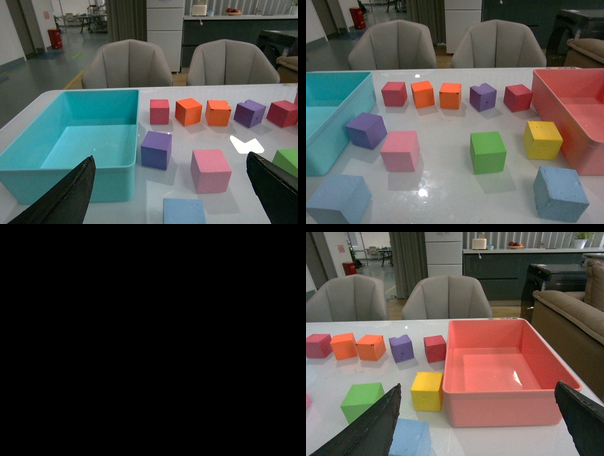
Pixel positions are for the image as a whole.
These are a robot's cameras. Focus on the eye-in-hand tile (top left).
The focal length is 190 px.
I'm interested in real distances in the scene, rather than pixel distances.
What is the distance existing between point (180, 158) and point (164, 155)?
3.21 inches

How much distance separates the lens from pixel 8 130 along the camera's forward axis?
58.1cm

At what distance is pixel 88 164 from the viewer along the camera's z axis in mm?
92

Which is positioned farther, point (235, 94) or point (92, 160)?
point (235, 94)

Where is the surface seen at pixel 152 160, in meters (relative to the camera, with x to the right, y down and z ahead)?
(0.009, 0.102, 0.416)

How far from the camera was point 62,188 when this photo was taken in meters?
0.075

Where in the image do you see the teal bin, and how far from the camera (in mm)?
(117,182), 319 mm

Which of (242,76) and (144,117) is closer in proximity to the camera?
(144,117)

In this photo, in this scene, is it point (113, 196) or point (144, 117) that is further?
point (144, 117)

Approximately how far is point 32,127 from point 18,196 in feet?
0.472

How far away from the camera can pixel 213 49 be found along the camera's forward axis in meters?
1.056

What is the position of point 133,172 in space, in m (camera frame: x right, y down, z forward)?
(-0.027, 0.096, 0.314)

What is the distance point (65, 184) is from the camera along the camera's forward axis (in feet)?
0.251

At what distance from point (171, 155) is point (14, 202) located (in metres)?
0.348

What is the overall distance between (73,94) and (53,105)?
7.9 centimetres

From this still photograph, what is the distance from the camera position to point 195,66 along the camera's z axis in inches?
39.64

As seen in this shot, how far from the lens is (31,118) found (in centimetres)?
63.5

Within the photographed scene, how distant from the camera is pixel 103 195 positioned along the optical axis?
1.118ft
